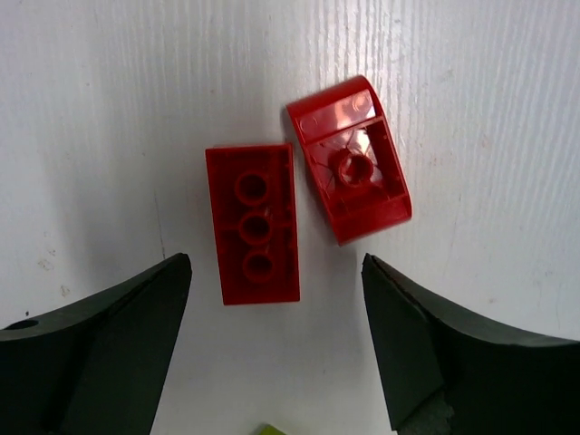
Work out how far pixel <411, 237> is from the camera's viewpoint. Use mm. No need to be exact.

162 mm

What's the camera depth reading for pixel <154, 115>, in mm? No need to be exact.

145 mm

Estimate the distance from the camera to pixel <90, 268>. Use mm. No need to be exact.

165 mm

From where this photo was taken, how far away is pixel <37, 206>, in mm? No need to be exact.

156 mm

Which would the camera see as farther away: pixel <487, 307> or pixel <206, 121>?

pixel <487, 307>

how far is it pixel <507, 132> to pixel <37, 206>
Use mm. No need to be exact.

206 mm

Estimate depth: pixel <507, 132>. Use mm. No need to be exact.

149 mm

